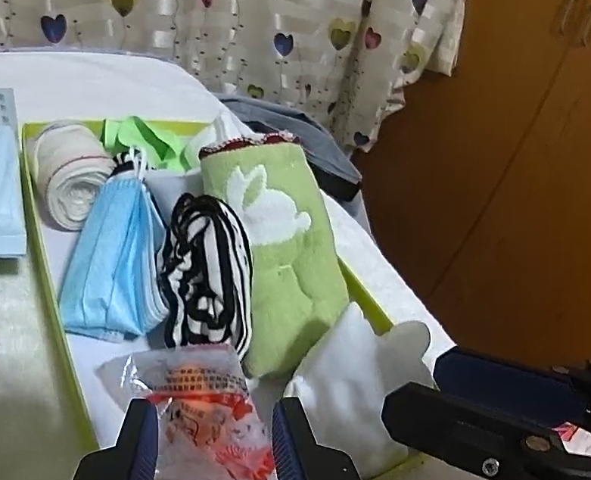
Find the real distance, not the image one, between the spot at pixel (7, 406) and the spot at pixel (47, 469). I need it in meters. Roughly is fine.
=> 0.03 m
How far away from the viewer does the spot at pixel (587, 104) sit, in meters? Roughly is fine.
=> 0.73 m
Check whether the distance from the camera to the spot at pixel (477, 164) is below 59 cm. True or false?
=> false
